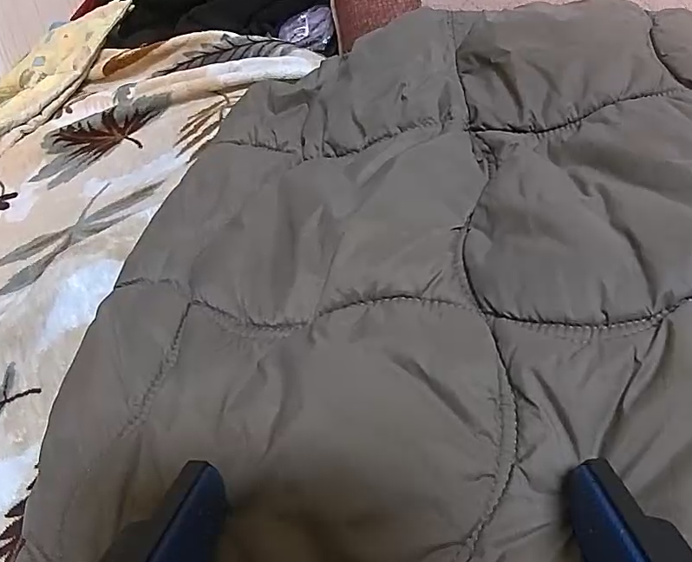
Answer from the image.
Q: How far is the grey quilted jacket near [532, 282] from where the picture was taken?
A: around 131 mm
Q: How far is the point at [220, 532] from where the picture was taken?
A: around 105 mm
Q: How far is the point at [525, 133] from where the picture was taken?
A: around 181 mm
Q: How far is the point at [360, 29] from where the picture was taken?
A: around 557 mm
